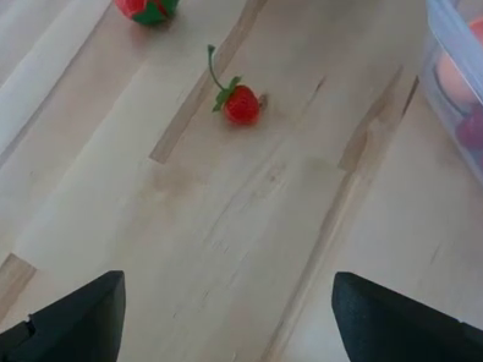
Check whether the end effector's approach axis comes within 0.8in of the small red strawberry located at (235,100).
no

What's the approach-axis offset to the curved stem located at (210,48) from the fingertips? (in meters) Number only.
0.212

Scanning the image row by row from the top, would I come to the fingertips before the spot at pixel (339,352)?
yes

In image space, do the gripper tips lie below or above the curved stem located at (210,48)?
below

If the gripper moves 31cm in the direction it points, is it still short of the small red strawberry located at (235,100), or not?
no

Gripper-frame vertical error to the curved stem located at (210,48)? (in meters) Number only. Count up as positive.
0.074

